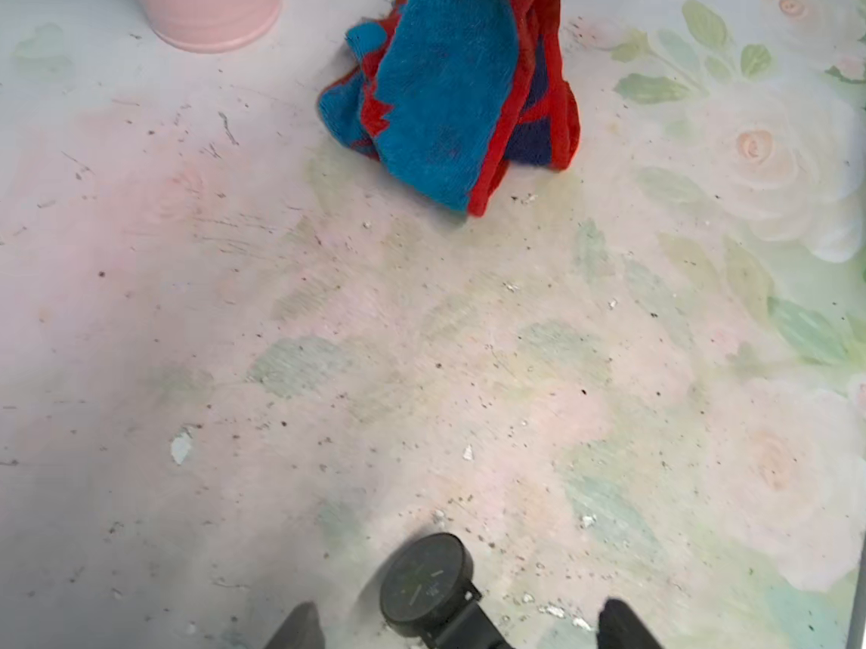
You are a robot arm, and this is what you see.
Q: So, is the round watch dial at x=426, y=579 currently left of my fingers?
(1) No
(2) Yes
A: 2
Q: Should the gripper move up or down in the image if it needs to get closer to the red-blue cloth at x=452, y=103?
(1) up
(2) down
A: 1
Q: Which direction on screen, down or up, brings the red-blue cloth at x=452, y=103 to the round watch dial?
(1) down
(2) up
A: 1
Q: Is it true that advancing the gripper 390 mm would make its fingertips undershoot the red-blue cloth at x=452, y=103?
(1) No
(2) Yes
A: 1
